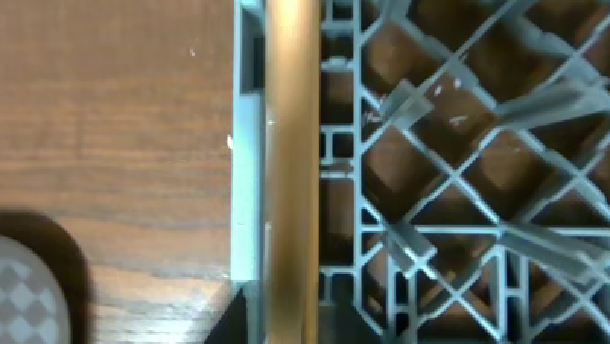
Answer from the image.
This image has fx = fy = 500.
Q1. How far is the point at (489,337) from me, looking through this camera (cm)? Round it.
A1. 24 cm

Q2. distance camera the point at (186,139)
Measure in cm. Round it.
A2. 26 cm

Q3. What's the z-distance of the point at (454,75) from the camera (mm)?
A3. 236 mm

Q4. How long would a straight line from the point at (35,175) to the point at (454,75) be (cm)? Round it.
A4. 23 cm

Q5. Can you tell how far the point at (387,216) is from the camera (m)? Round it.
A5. 0.25 m

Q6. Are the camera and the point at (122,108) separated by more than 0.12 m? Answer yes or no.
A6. yes

